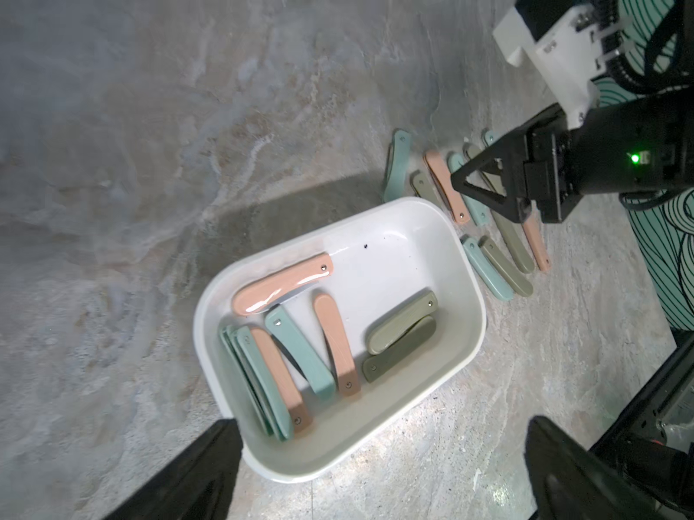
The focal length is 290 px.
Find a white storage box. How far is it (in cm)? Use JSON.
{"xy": [412, 257], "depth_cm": 34.9}
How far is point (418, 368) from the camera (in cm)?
29.3
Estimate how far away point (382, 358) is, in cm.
30.9
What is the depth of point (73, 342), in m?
0.223
